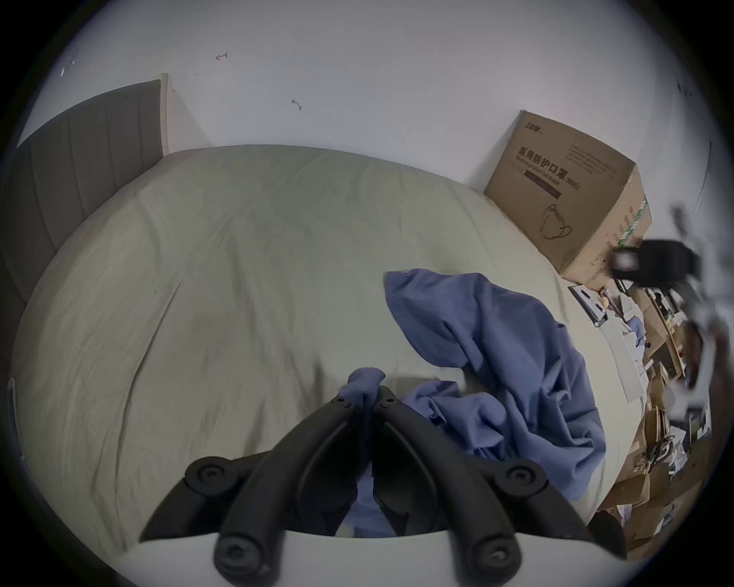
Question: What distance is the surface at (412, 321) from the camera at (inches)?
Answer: About 9.3 inches from the camera.

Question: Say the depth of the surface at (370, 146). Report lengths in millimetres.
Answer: About 730 millimetres.

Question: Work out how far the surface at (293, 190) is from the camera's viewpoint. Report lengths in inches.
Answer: Maybe 15.6 inches.

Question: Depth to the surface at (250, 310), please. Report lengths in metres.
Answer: Maybe 0.202 metres.

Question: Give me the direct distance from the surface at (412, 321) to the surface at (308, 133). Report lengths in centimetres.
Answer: Best guess: 81.4 centimetres.

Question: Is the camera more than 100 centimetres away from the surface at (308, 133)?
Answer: nope

